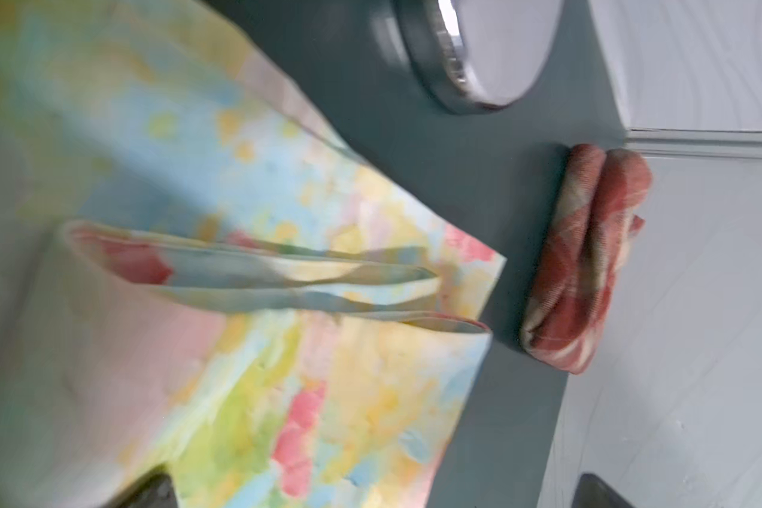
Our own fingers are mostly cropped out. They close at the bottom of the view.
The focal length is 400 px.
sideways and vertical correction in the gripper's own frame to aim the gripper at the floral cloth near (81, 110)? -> 62 millimeters to the left and 79 millimeters up
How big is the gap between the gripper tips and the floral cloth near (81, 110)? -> 104 millimeters
